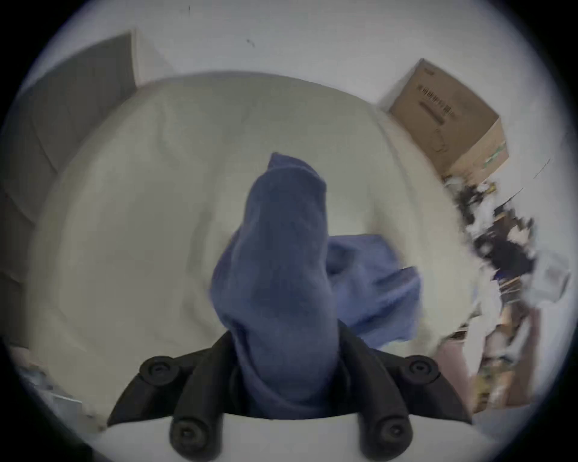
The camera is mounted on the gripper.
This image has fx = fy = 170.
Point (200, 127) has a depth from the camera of 0.311 metres.
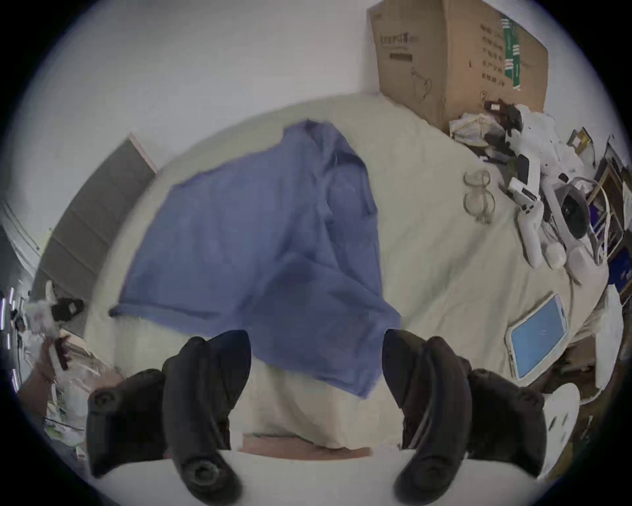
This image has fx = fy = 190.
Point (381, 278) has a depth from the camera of 0.217 metres.
